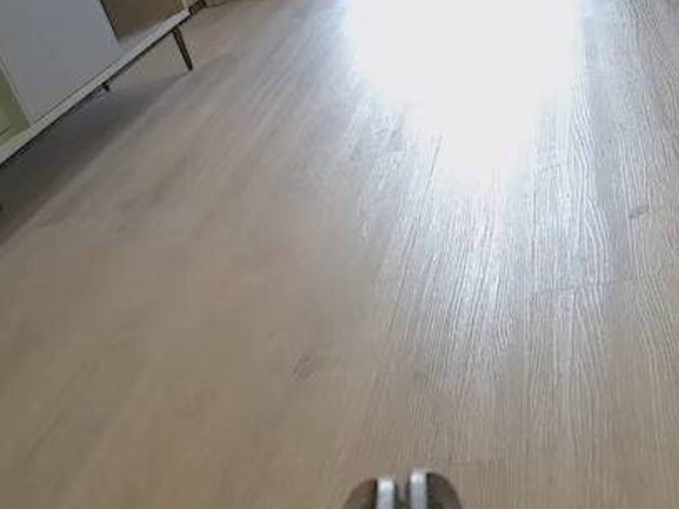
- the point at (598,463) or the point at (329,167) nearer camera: the point at (598,463)
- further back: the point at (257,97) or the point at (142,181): the point at (257,97)
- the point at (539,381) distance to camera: 2.8 feet
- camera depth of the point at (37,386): 4.0 feet
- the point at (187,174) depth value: 6.0 feet
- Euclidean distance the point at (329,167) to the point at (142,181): 1.7 feet
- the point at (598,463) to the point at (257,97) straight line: 5.3 feet
